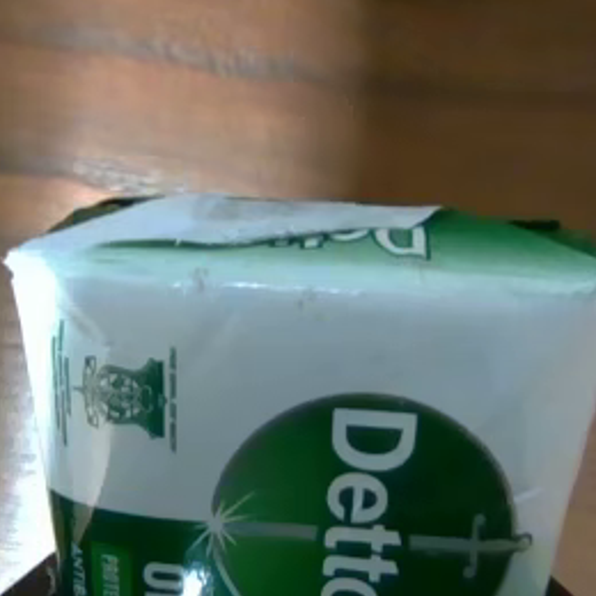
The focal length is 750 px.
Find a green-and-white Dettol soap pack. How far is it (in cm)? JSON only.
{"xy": [317, 363], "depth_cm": 6.2}
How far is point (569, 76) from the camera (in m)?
0.143
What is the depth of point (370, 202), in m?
0.154
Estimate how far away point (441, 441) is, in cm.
6.4
